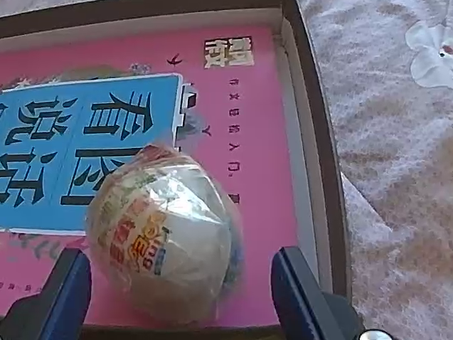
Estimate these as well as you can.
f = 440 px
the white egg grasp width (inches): 1.7
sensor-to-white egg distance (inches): 4.8
